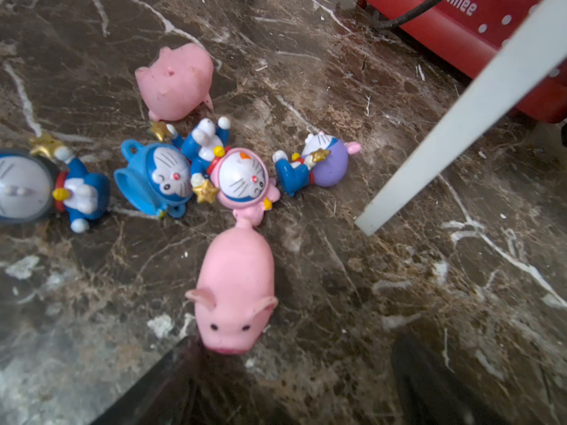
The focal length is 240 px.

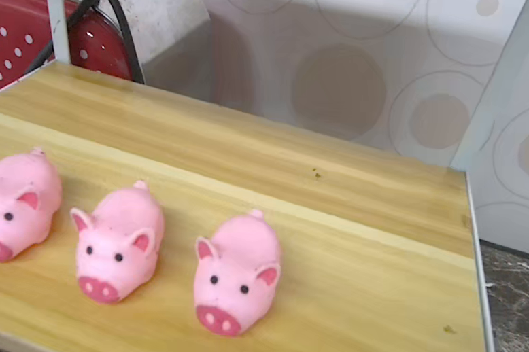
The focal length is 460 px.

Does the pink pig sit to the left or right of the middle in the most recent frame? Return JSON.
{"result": "left"}
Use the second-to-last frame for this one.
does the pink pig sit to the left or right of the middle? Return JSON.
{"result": "left"}
